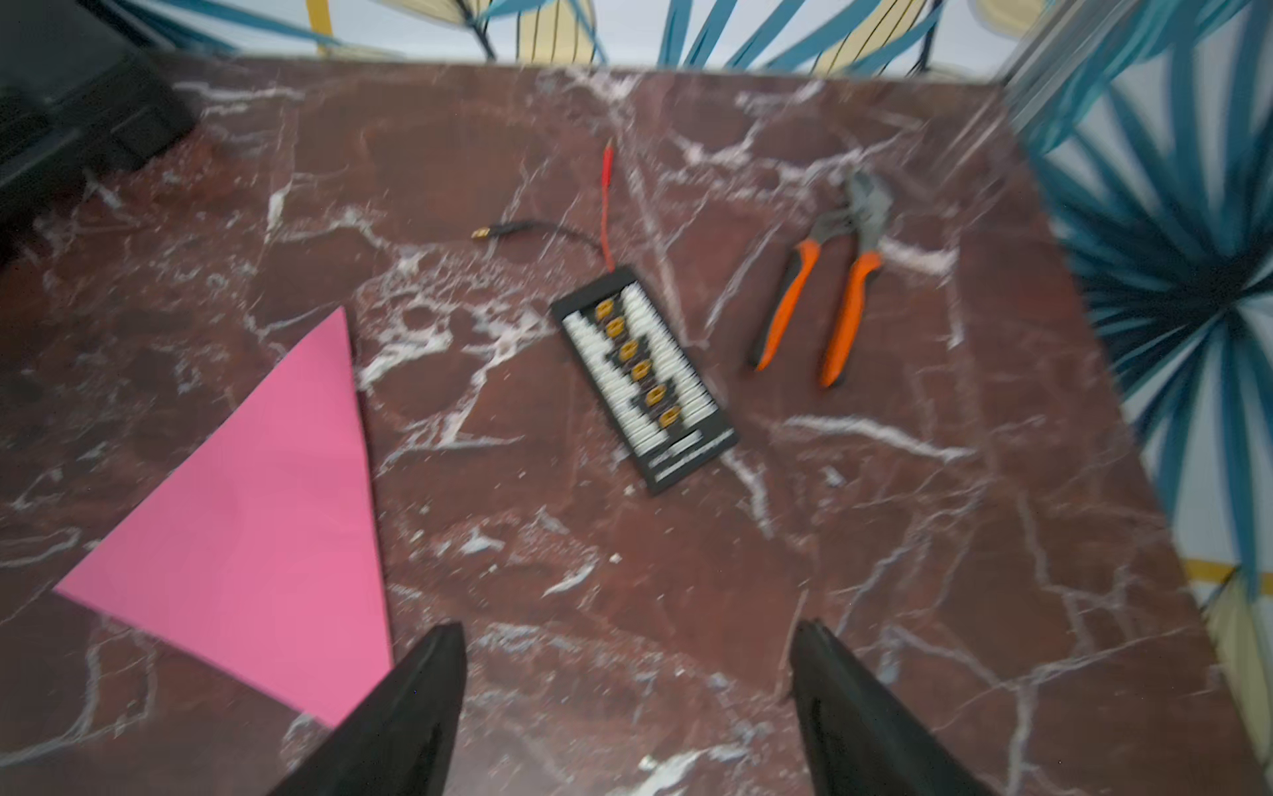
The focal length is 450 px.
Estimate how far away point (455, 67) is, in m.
0.42
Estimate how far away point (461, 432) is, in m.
0.30
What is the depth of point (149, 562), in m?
0.27
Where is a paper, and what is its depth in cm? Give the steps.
Pixel: (241, 562)
Edge pixels: (198, 449), (389, 639)
Apparent size = sqrt((389 - 198)^2 + (639 - 449)^2) = 269 px
Actual size: about 17.5 cm
Distance = focal length * actual size / apparent size = 450 * 17.5 / 269 = 29.3 cm
